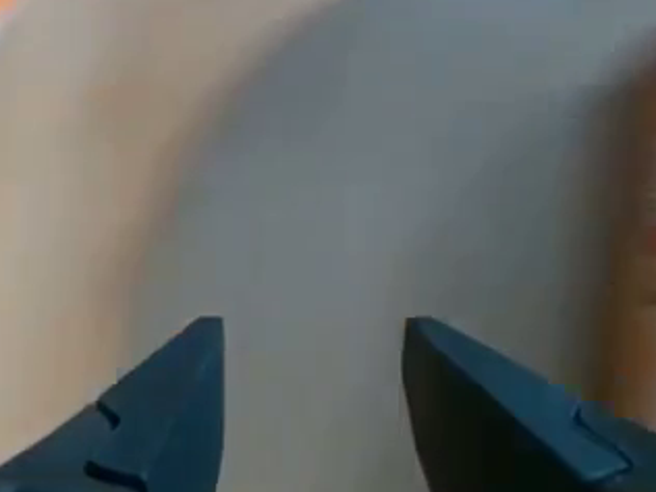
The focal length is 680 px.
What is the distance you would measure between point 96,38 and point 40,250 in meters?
0.09

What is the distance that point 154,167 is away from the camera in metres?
0.26

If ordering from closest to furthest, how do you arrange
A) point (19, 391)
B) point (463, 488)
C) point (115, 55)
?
point (463, 488)
point (19, 391)
point (115, 55)

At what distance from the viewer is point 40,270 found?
9.93 inches

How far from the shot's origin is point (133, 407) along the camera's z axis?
71mm

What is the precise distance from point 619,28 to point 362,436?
0.20 metres

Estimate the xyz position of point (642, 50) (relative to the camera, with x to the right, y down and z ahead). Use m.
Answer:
(0.127, -0.080, 0.286)

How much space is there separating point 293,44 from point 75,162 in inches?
4.03

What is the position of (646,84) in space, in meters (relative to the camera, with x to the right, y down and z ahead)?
(0.119, -0.061, 0.265)

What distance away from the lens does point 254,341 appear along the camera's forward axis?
0.25 meters

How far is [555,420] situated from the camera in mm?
73

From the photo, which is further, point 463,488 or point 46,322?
point 46,322

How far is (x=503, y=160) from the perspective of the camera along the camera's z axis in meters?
0.27

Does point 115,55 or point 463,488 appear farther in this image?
point 115,55

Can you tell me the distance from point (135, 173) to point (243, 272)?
60 mm

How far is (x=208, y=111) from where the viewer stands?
0.27 m

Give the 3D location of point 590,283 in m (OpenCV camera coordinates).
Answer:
(0.097, 0.014, 0.263)

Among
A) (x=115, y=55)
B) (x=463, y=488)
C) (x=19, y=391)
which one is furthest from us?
(x=115, y=55)

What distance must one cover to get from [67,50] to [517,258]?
201mm

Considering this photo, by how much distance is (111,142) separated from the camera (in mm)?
265

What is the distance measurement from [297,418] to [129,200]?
106 millimetres

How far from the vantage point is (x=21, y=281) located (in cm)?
25.1

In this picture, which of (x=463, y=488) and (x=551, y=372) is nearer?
(x=463, y=488)
